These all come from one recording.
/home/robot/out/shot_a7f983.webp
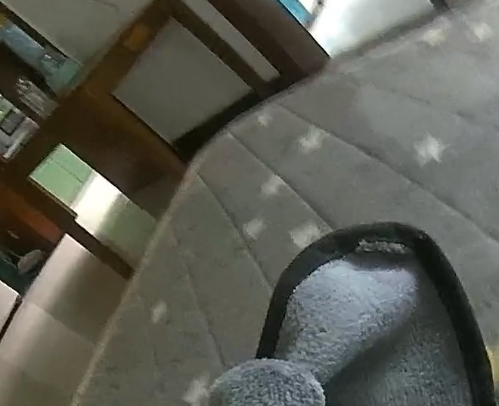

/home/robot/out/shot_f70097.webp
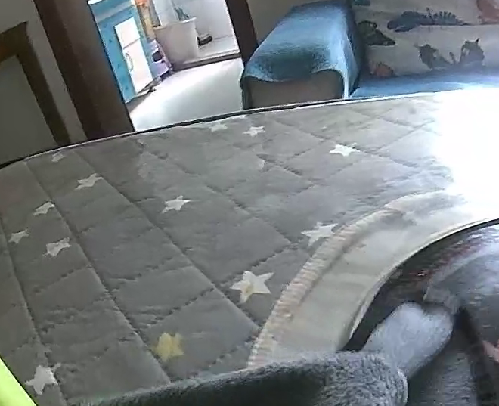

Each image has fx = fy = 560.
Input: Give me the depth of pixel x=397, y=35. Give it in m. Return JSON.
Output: {"result_m": 1.67}
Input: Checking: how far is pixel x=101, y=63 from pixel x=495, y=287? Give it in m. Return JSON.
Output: {"result_m": 2.51}
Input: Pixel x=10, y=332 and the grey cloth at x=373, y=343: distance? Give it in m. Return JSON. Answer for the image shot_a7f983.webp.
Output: {"result_m": 4.04}
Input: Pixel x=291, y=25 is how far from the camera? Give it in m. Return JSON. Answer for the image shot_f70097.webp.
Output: {"result_m": 1.60}
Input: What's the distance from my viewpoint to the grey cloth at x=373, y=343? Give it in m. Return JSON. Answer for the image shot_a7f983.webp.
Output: {"result_m": 0.15}
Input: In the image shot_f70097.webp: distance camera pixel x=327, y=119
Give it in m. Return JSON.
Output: {"result_m": 0.54}
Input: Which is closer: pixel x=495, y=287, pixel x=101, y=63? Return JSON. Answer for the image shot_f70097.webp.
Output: {"result": "pixel x=495, y=287"}
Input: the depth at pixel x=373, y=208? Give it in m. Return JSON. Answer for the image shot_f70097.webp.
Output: {"result_m": 0.37}
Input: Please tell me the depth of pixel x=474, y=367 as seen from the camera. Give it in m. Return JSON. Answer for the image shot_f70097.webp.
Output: {"result_m": 0.24}
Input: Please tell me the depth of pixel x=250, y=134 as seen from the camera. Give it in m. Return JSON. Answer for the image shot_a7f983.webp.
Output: {"result_m": 0.58}
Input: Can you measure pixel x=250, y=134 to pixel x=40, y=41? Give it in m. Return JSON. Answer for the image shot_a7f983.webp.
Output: {"result_m": 2.48}
